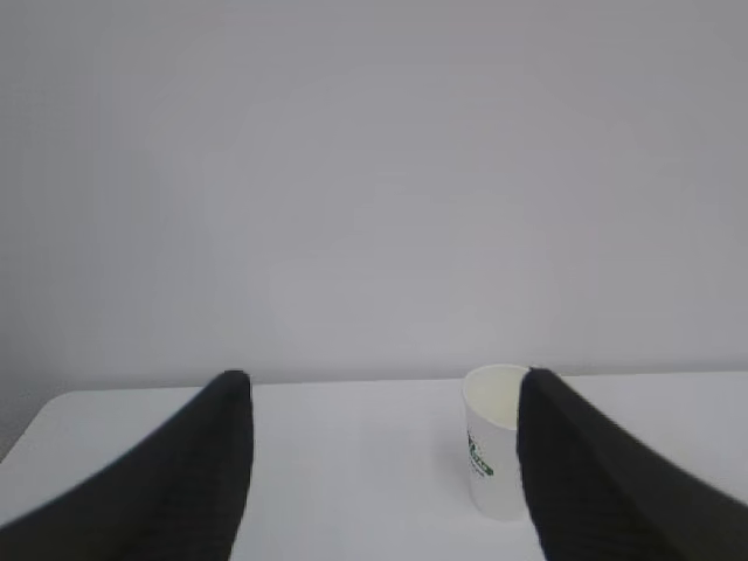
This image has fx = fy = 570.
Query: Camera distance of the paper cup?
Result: Roughly 0.466 m.
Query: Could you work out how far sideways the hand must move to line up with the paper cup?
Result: About 0.092 m to the right, I think.
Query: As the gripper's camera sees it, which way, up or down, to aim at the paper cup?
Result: Should be down.
